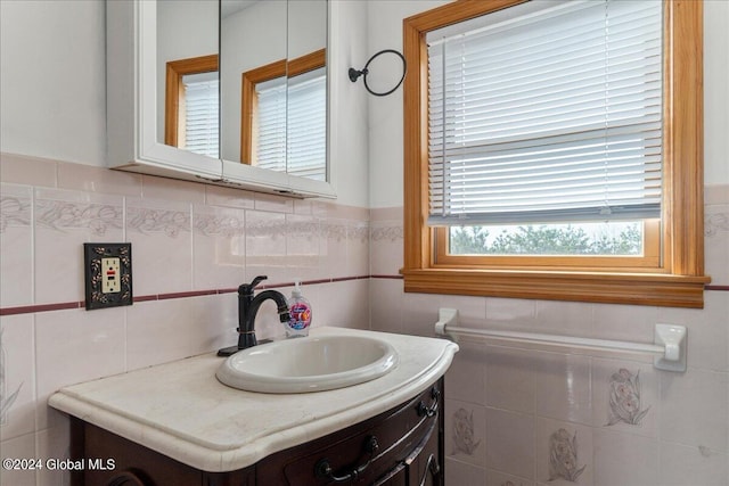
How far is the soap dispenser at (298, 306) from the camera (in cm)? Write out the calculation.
Edges: (298, 281), (290, 337)
True span ≈ 18.0 cm
Span in the image = √((298 - 290)² + (337 - 281)²) = 57 px
Focal length ≈ 420 px
Depth = focal length × true span / span in the image = 420 × 18.0 / 57 = 132.6 cm
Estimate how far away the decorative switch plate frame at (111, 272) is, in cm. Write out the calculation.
Edges: (107, 243), (107, 308)
True span ≈ 14.6 cm
Span in the image = 308 - 243 = 65 px
Depth = focal length × true span / span in the image = 420 × 14.6 / 65 = 94.3 cm
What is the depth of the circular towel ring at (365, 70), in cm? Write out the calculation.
Edges: (347, 72), (406, 72)
True span ≈ 24.8 cm
Span in the image = 406 - 347 = 59 px
Depth = focal length × true span / span in the image = 420 × 24.8 / 59 = 176.5 cm
